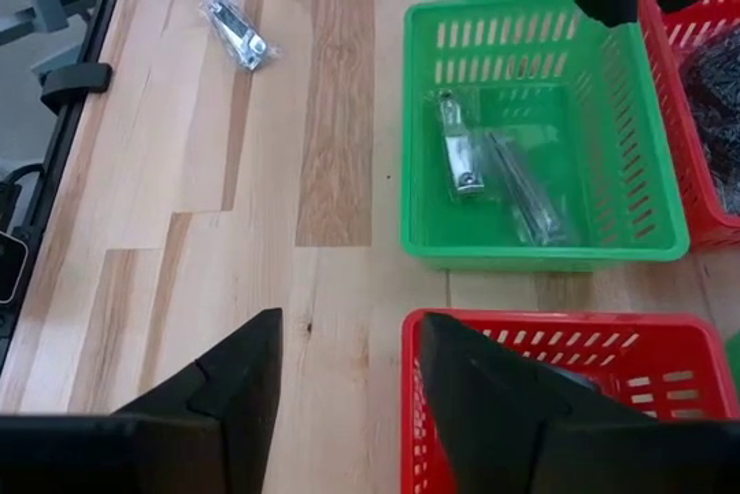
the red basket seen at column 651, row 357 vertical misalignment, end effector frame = down 5 centimeters
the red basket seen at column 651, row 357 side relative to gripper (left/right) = right
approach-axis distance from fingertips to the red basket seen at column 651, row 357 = 6 centimeters
